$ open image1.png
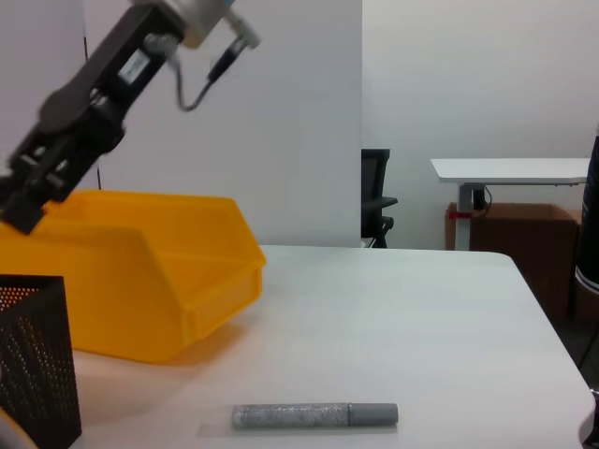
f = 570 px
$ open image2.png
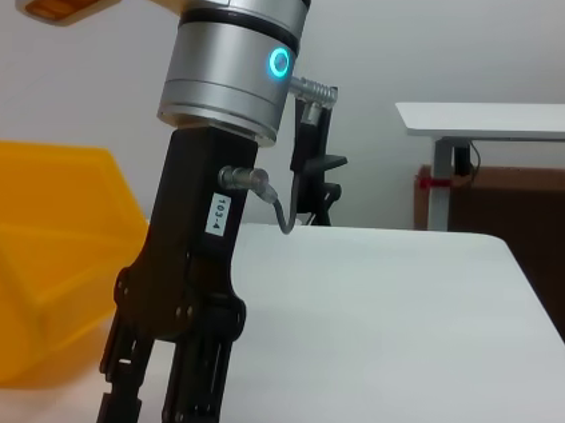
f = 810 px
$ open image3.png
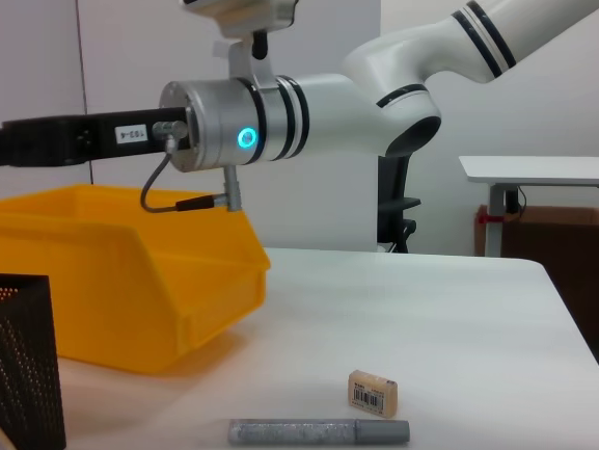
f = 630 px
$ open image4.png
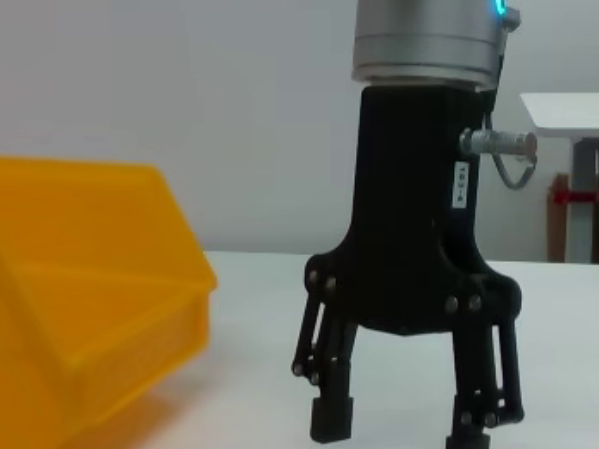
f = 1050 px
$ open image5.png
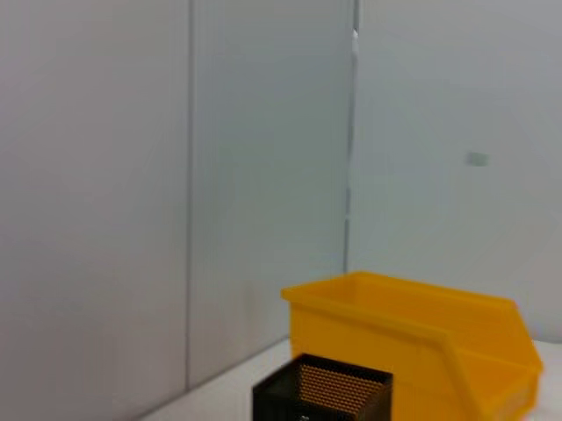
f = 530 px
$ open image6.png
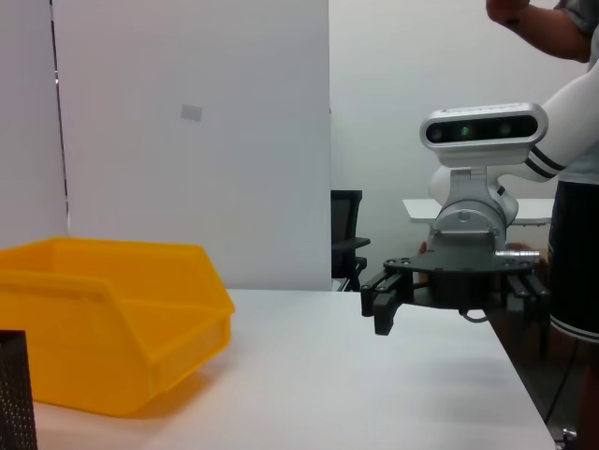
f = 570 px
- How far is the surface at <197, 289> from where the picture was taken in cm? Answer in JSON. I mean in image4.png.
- {"answer_cm": 53.9}
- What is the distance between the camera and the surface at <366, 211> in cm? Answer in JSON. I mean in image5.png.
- {"answer_cm": 89.7}
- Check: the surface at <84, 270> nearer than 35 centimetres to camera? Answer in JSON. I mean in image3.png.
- {"answer": false}
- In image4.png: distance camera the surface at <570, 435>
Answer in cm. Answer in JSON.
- {"answer_cm": 51.0}
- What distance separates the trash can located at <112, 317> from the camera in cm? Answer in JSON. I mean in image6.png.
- {"answer_cm": 43.8}
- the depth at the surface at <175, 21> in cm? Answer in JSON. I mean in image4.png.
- {"answer_cm": 82.5}
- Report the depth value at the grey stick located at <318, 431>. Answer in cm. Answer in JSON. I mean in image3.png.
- {"answer_cm": 38.5}
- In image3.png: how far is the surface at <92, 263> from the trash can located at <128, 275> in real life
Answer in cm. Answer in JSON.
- {"answer_cm": 3.4}
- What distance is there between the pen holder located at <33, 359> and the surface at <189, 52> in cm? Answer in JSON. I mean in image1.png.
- {"answer_cm": 58.3}
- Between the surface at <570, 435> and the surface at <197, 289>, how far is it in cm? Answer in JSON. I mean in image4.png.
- {"answer_cm": 19.6}
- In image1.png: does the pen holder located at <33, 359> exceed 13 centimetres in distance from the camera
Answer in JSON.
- {"answer": true}
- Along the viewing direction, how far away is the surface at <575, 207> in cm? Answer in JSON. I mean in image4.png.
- {"answer_cm": 225.4}
